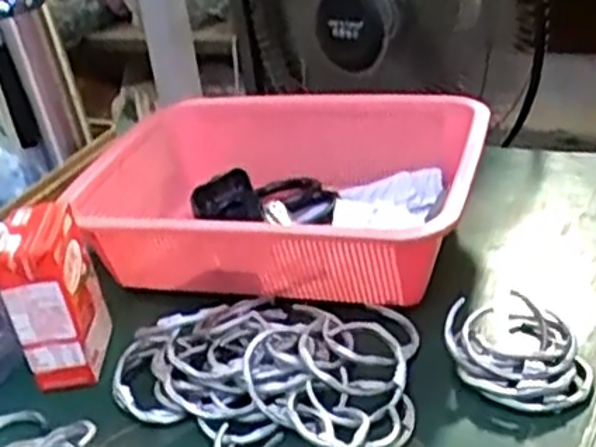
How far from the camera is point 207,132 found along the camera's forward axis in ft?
2.45

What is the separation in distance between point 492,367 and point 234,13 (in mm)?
1397

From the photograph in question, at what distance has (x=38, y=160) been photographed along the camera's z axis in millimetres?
762

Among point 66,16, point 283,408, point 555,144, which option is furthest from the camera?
point 555,144

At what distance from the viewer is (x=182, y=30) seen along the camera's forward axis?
2.392 feet

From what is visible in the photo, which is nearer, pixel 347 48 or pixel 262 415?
pixel 262 415

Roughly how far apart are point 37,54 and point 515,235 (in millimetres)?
423

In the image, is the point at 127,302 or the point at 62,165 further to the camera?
the point at 62,165

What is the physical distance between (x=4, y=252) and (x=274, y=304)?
182 mm

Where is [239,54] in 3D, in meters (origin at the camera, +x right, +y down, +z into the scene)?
(-0.126, -0.367, 1.840)

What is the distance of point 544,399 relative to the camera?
485 mm

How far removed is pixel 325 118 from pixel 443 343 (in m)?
0.25

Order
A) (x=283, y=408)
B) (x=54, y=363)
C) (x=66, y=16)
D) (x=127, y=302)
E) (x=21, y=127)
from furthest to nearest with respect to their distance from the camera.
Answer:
(x=66, y=16) → (x=21, y=127) → (x=127, y=302) → (x=54, y=363) → (x=283, y=408)

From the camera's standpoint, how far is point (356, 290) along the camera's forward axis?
58.0 centimetres

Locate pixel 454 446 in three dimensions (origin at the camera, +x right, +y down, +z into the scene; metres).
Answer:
(0.088, 0.126, 0.479)

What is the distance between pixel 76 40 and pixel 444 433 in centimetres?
177.0

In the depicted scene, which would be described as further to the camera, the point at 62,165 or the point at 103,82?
the point at 103,82

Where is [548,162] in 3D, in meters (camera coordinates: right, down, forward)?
(0.216, -0.053, 0.729)

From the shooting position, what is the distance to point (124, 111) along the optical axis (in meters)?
2.22

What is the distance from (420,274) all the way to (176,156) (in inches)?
11.31

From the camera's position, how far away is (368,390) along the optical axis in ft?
1.65

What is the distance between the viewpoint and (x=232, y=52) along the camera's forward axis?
1.88 m

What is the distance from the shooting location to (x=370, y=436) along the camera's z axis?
481mm
